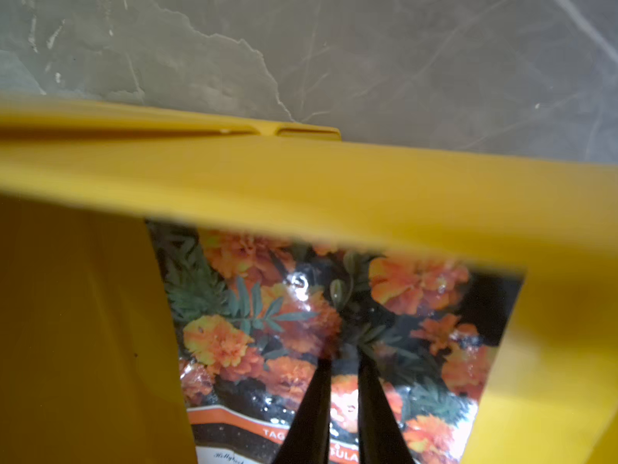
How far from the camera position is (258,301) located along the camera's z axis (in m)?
0.10

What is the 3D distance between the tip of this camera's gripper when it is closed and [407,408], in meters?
0.03

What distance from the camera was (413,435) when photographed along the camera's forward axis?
96 millimetres

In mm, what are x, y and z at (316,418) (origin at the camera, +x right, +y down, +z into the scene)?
(2, 49, 74)

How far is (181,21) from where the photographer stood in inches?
6.39

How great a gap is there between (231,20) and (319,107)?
66 millimetres

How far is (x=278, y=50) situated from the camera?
0.14m

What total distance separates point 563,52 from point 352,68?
90 mm

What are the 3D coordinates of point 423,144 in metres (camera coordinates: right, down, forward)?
(0.060, -0.042, 0.129)

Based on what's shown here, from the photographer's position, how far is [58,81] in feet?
0.72

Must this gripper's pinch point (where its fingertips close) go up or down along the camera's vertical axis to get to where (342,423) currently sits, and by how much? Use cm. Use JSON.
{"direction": "down", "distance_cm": 1.9}

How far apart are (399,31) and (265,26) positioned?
71 millimetres

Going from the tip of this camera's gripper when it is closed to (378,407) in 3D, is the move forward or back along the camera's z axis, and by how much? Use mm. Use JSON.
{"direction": "back", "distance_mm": 22}

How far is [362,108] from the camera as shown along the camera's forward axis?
0.14 m

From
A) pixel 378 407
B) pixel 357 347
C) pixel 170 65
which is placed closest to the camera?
pixel 378 407

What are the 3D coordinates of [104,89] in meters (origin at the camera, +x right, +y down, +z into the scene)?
(-0.143, -0.094, 0.203)

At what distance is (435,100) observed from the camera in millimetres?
121

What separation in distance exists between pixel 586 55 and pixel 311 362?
159 mm

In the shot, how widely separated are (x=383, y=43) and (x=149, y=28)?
14.6 centimetres

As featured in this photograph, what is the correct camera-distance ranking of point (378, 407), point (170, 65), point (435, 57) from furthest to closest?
point (170, 65), point (435, 57), point (378, 407)

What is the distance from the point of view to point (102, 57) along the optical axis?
195 millimetres

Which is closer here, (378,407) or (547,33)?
(378,407)

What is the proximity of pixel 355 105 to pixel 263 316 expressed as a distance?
107mm

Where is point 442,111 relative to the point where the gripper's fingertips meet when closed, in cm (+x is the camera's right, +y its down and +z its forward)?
(5.4, -10.6, 2.7)

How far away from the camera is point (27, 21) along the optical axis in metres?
0.21

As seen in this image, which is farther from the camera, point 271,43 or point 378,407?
point 271,43

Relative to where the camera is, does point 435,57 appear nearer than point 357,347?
No
